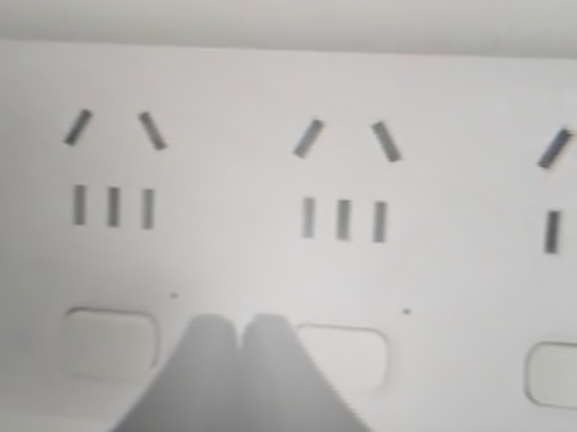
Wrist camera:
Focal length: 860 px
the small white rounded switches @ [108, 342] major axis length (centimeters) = 2
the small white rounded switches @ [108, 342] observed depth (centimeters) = 16
